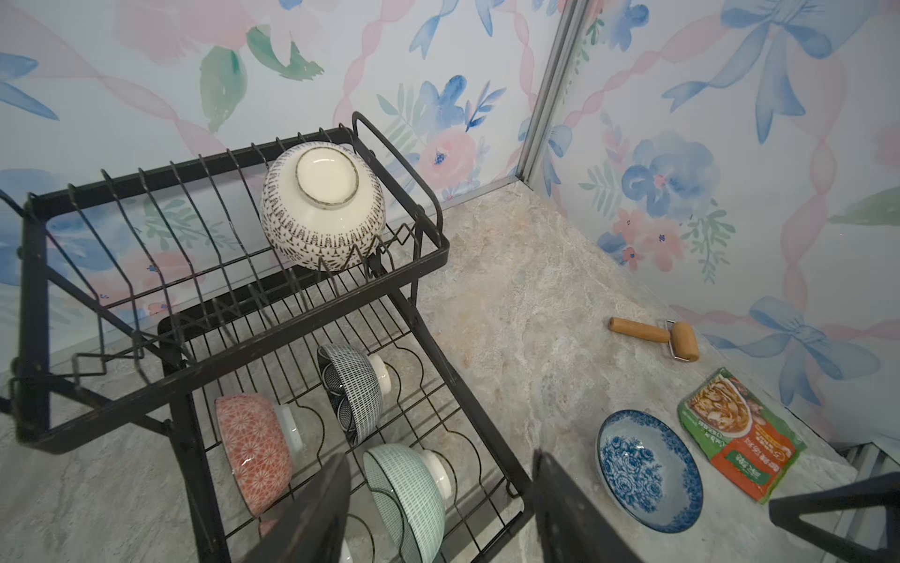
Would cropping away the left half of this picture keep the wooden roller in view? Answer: Yes.
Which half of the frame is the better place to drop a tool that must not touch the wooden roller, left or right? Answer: Left.
